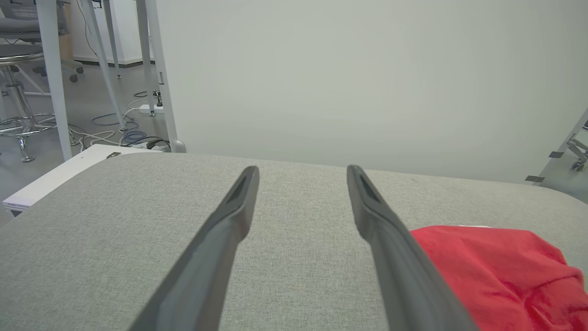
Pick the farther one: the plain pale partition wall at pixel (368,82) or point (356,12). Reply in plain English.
The plain pale partition wall at pixel (368,82) is further away.
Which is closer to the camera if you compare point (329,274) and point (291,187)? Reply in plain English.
Pretty sure it's point (329,274).
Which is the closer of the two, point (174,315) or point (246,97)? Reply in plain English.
Should be point (174,315).
